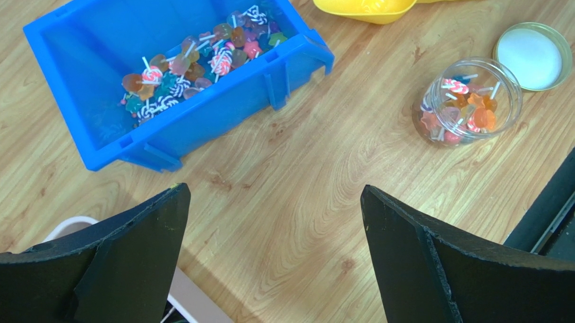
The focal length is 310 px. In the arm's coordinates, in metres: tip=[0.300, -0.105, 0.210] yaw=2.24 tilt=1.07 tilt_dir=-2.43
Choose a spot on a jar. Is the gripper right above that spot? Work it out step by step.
Jar: at (467, 109)
Where the gripper would land: (288, 207)
Error right in the picture ≈ 0.186 m
Error up in the picture ≈ 0.100 m
Picture right, in the arm's axes = (cos(yaw), sin(yaw)) = (cos(2.24), sin(2.24)) = (-0.620, 0.784)
Picture up, in the arm's axes = (-sin(yaw), cos(yaw)) = (-0.784, -0.620)
Move = error right × picture right + error up × picture up = 0.186 × (-0.620, 0.784) + 0.100 × (-0.784, -0.620) = (-0.194, 0.084) m
Target = tip + move = (0.300, -0.105) + (-0.194, 0.084) = (0.106, -0.021) m
Length of the move = √((-0.194)² + 0.084²) = 0.211 m
Lined up (within 0.02 m)? 0.211 ≥ 0.02, so no
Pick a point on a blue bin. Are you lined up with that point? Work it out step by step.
Blue bin: at (126, 22)
Where the gripper would land: (288, 207)
Error right in the picture ≈ -0.164 m
Error up in the picture ≈ 0.182 m
Picture right, in the arm's axes = (cos(yaw), sin(yaw)) = (cos(2.24), sin(2.24)) = (-0.620, 0.784)
Picture up, in the arm's axes = (-sin(yaw), cos(yaw)) = (-0.784, -0.620)
Move = error right × picture right + error up × picture up = -0.164 × (-0.620, 0.784) + 0.182 × (-0.784, -0.620) = (-0.041, -0.241) m
Target = tip + move = (0.300, -0.105) + (-0.041, -0.241) = (0.259, -0.346) m
Length of the move = √((-0.041)² + (-0.241)²) = 0.244 m
Lined up (within 0.02 m)? 0.244 ≥ 0.02, so no
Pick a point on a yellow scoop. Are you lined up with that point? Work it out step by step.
Yellow scoop: at (370, 2)
Where the gripper would land: (288, 207)
Error right in the picture ≈ 0.097 m
Error up in the picture ≈ 0.240 m
Picture right, in the arm's axes = (cos(yaw), sin(yaw)) = (cos(2.24), sin(2.24)) = (-0.620, 0.784)
Picture up, in the arm's axes = (-sin(yaw), cos(yaw)) = (-0.784, -0.620)
Move = error right × picture right + error up × picture up = 0.097 × (-0.620, 0.784) + 0.240 × (-0.784, -0.620) = (-0.248, -0.073) m
Target = tip + move = (0.300, -0.105) + (-0.248, -0.073) = (0.052, -0.178) m
Length of the move = √((-0.248)² + (-0.073)²) = 0.259 m
Lined up (within 0.02 m)? 0.259 ≥ 0.02, so no
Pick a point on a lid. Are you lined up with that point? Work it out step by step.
Lid: at (531, 50)
Where the gripper would land: (288, 207)
Error right in the picture ≈ 0.291 m
Error up in the picture ≈ 0.188 m
Picture right, in the arm's axes = (cos(yaw), sin(yaw)) = (cos(2.24), sin(2.24)) = (-0.620, 0.784)
Picture up, in the arm's axes = (-sin(yaw), cos(yaw)) = (-0.784, -0.620)
Move = error right × picture right + error up × picture up = 0.291 × (-0.620, 0.784) + 0.188 × (-0.784, -0.620) = (-0.328, 0.112) m
Target = tip + move = (0.300, -0.105) + (-0.328, 0.112) = (-0.028, 0.007) m
Length of the move = √((-0.328)² + 0.112²) = 0.347 m
Lined up (within 0.02 m)? 0.347 ≥ 0.02, so no
